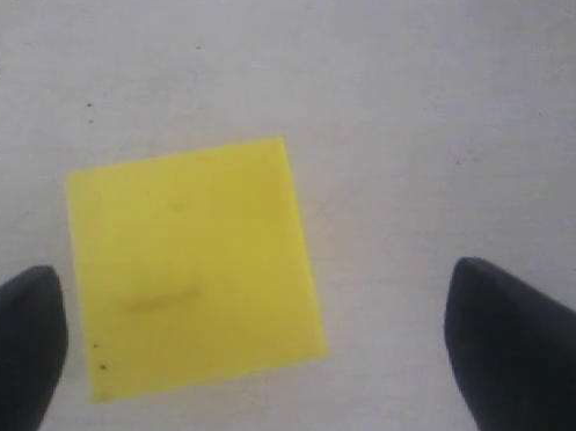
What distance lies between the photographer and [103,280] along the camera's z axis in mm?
148

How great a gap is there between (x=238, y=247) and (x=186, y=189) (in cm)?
2.2

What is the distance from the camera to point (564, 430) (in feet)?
0.269

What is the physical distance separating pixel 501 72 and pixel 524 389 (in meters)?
0.174

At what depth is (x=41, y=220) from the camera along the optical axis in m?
0.207

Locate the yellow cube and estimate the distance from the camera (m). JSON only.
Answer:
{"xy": [192, 267], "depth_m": 0.151}

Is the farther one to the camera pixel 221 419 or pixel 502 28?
pixel 502 28

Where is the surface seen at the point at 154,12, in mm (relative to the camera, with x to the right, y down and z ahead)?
(-56, -86, 231)

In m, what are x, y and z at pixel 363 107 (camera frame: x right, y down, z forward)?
(0.030, -0.044, 0.227)

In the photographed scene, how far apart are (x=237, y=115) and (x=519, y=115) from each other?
114 millimetres

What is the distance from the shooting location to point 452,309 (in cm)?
11.8

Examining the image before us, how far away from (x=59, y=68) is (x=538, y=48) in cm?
19.8

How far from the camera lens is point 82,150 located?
21.4 cm

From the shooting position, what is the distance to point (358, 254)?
213 mm

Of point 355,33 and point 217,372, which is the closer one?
point 217,372

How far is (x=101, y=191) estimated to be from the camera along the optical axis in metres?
0.154

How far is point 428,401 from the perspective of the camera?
7.99 inches

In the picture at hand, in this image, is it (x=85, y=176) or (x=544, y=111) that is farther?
(x=544, y=111)
